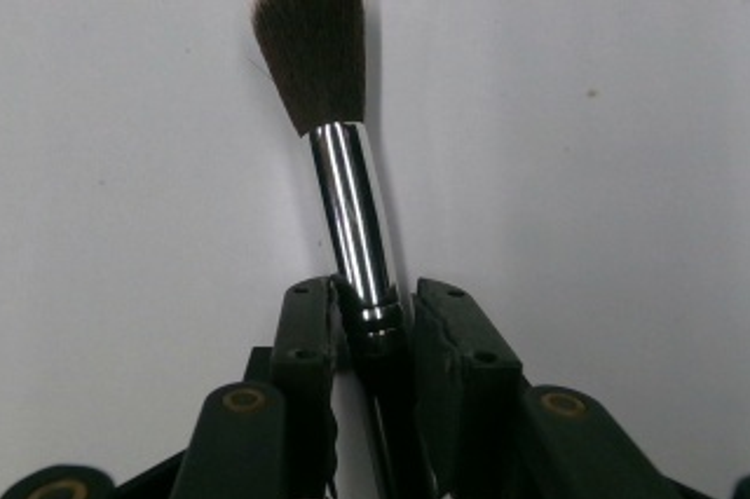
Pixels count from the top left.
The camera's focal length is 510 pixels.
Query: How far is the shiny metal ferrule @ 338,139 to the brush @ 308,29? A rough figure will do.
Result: about 2 cm
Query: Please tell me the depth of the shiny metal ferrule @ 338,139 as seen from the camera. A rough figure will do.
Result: about 9 cm
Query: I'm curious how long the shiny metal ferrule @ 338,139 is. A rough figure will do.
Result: about 4 cm
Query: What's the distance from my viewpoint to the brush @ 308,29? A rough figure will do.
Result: about 9 cm
